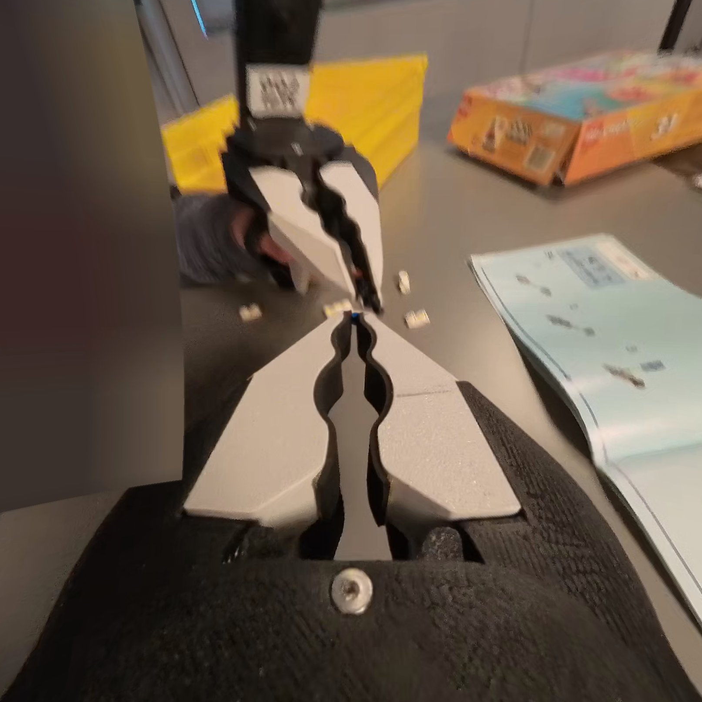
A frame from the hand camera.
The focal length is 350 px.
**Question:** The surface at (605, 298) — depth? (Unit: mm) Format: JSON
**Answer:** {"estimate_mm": 252}

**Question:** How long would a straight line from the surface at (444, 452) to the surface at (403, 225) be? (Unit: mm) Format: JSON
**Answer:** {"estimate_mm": 333}

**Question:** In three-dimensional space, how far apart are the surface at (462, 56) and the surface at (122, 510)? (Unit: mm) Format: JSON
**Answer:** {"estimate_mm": 3192}

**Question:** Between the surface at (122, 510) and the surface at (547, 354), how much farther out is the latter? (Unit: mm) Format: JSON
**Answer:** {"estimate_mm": 149}

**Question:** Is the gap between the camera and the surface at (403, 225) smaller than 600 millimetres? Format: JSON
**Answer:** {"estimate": true}

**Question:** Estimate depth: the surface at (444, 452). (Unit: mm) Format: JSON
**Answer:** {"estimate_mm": 76}

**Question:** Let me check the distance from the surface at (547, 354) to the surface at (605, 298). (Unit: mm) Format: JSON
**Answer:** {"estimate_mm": 84}

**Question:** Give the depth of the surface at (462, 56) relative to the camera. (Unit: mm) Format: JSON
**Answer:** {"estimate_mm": 2376}

